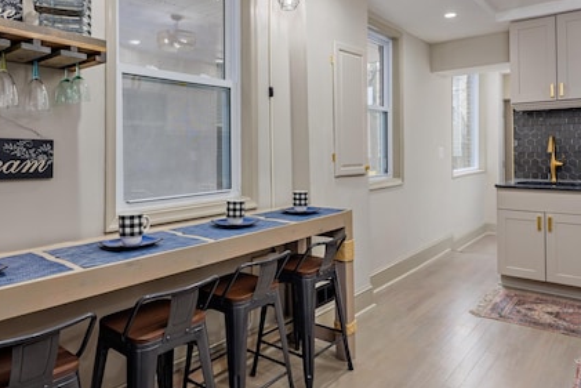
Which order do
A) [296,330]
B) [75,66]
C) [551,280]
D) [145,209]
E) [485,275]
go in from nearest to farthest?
[75,66]
[145,209]
[296,330]
[551,280]
[485,275]

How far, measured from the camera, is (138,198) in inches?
93.0

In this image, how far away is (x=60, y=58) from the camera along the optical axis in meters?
1.78

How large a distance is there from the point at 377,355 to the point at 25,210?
210cm

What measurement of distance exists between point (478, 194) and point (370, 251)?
11.2ft

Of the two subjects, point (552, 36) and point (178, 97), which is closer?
point (178, 97)

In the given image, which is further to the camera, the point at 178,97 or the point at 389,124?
the point at 389,124

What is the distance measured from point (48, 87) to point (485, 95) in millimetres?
5919

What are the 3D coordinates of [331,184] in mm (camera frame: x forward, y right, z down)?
(3275, 301, -73)

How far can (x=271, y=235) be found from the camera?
86.9 inches

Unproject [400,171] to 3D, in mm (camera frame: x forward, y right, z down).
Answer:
(4503, 1107, -225)

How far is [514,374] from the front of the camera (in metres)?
2.56

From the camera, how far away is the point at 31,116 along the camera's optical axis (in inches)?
72.3

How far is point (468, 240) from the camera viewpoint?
20.0 feet

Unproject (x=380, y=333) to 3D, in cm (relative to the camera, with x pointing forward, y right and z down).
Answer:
(317, 62, 97)

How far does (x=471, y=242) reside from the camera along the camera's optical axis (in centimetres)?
611

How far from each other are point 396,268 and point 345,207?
4.39 ft

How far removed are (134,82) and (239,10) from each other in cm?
91

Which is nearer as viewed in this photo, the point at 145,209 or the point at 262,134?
the point at 145,209

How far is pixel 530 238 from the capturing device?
3.91 m

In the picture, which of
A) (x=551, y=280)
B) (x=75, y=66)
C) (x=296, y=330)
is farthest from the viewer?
(x=551, y=280)

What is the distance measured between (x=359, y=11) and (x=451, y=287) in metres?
2.56

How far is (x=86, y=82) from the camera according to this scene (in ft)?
6.58
